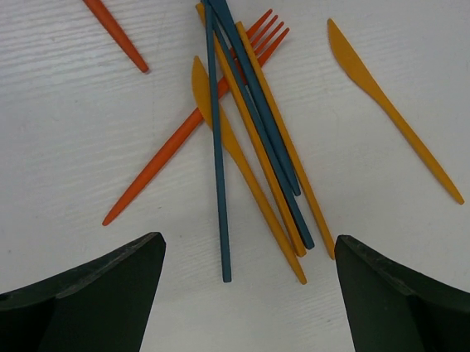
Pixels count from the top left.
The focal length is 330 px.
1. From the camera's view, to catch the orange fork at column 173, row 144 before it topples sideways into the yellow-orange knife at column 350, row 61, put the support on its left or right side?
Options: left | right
right
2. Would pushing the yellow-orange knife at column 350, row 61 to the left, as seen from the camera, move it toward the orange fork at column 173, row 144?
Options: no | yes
yes
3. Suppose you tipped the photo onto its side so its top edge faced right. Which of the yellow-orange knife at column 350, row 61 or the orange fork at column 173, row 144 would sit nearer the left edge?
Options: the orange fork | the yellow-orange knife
the orange fork
